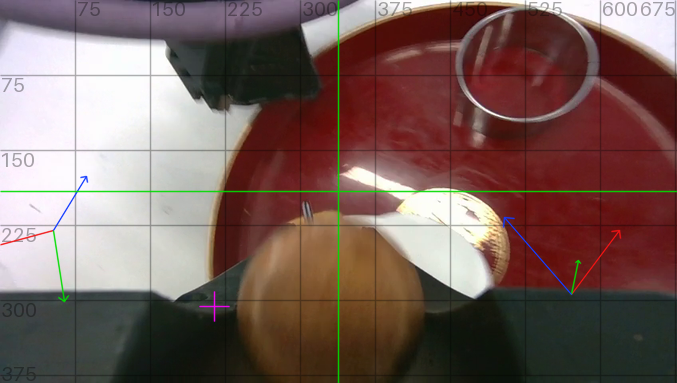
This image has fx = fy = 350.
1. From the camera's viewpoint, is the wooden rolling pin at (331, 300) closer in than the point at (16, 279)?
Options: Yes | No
Yes
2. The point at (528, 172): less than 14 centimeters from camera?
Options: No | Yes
No
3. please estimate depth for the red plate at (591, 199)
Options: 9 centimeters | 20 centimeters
20 centimeters
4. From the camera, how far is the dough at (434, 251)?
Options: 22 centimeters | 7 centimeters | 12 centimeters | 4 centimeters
22 centimeters
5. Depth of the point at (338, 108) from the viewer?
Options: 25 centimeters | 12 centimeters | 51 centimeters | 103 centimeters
25 centimeters
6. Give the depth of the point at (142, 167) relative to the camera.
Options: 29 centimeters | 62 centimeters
29 centimeters
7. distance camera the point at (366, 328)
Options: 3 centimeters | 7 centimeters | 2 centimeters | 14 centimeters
7 centimeters
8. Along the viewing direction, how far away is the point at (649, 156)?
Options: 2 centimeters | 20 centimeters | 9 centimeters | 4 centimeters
20 centimeters
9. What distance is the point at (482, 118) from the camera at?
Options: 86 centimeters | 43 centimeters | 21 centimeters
21 centimeters
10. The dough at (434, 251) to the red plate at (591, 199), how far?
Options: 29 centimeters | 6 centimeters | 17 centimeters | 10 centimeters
10 centimeters
